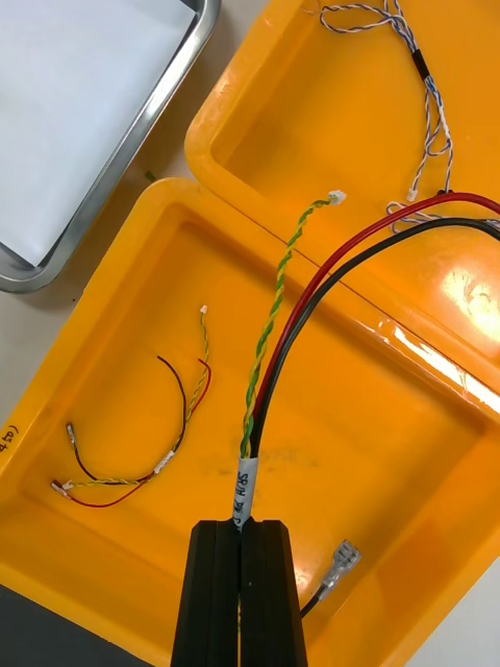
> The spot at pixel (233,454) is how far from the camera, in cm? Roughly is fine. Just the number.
34
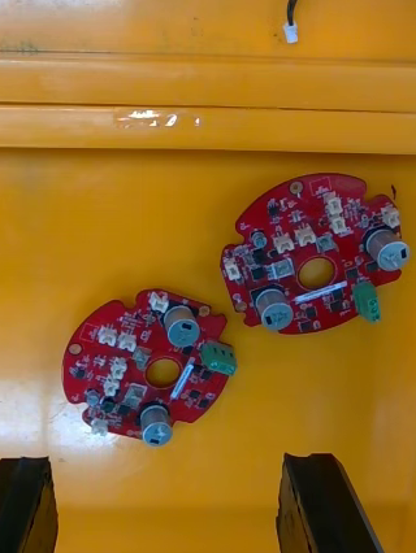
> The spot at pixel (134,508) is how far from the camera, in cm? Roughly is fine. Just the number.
32
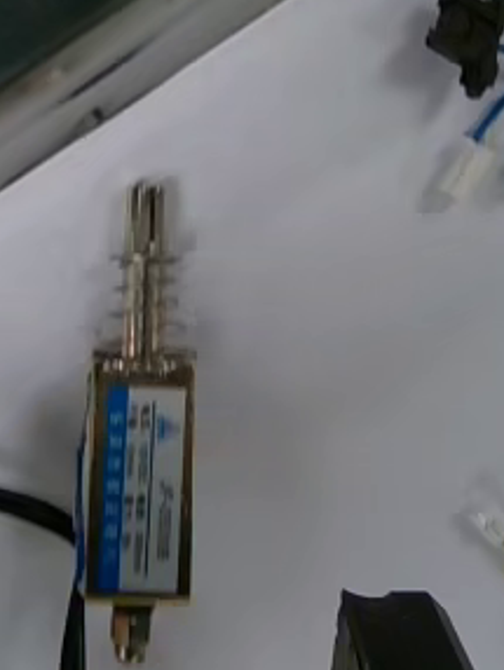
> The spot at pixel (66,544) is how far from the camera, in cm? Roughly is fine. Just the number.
14
